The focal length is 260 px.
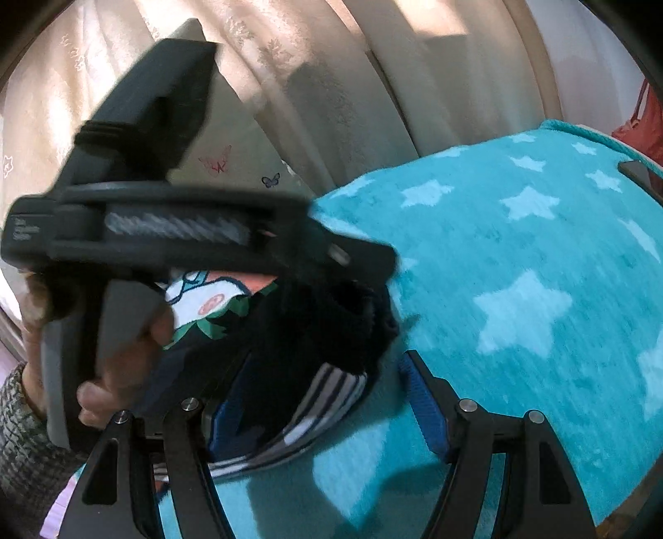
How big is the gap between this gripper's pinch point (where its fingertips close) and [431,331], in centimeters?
6.3

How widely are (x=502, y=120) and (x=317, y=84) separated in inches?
11.57

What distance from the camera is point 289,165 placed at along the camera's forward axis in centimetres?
31.8

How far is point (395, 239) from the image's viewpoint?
216 millimetres

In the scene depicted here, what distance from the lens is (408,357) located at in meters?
0.107

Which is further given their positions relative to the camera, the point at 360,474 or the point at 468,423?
the point at 360,474

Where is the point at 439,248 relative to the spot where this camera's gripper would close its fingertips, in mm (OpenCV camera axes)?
(87, -66, 57)

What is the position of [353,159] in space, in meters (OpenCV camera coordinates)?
(0.036, -0.177, 0.327)

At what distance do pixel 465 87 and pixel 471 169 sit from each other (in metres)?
0.153

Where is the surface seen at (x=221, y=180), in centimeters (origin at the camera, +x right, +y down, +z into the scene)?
(-12.6, -12.5, 26.5)

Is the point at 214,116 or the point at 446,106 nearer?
the point at 214,116

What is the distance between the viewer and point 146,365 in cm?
7.9

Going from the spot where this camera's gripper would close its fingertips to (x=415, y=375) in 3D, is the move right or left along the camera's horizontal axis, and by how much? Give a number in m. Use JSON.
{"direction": "right", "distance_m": 0.035}

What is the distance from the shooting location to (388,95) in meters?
0.261

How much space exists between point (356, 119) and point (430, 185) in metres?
0.139

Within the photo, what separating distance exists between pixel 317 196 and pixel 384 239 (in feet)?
0.565

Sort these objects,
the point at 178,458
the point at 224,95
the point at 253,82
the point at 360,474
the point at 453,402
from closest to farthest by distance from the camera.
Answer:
the point at 178,458, the point at 453,402, the point at 360,474, the point at 224,95, the point at 253,82

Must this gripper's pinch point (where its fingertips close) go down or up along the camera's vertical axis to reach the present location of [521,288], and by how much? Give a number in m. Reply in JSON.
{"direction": "up", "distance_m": 0.035}

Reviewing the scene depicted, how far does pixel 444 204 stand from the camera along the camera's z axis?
221 mm

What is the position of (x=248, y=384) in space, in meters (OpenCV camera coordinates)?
(-0.033, 0.041, 0.097)

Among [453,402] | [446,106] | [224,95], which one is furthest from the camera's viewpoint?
[446,106]

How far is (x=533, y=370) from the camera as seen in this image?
9.4cm

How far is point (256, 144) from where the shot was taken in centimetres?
25.7

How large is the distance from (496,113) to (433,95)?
0.119 metres

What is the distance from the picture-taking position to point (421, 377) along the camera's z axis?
8.9 centimetres

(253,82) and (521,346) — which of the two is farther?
(253,82)

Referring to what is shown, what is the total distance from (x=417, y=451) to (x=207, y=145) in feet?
1.049
